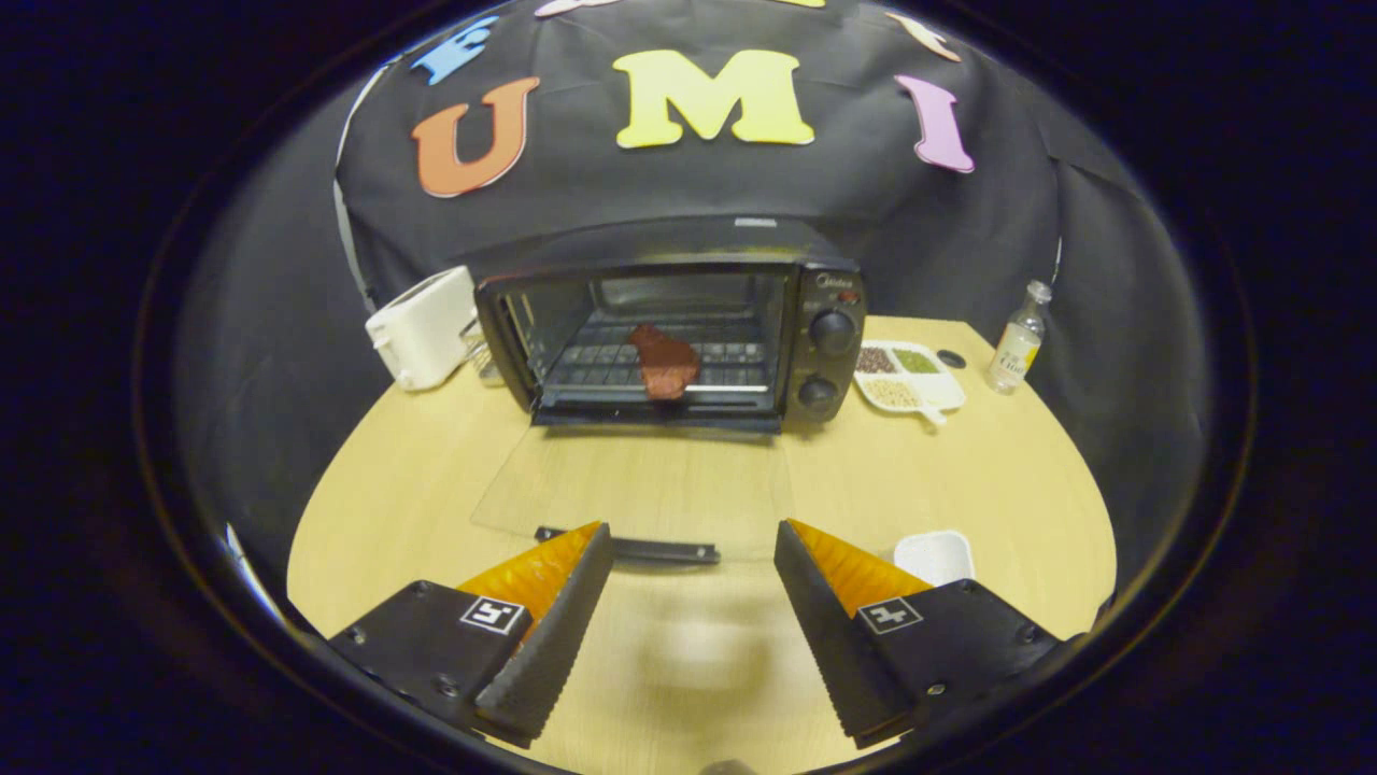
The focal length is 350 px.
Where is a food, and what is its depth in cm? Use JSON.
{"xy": [667, 353], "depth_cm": 37.2}
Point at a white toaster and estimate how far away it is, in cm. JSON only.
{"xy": [417, 326], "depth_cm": 39.7}
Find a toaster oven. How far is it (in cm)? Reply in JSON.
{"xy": [743, 286], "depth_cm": 49.6}
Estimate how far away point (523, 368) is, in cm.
33.2
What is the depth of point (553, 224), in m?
0.541
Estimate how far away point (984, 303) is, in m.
0.615
